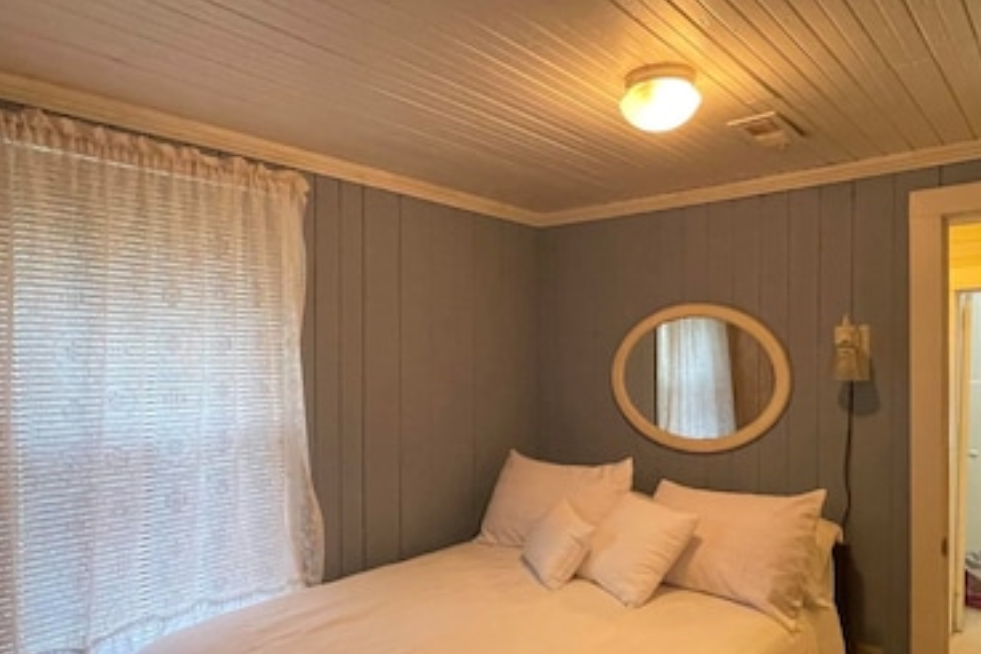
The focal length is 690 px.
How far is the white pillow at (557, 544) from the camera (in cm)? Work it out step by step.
Endpoints: (531, 574), (586, 519)
Physical size: about 28.5 cm
Size in pixels = sqrt((586 - 531)^2 + (574 - 519)^2) = 78 px
Depth = focal length * physical size / size in pixels = 690 * 28.5 / 78 = 252.1 cm
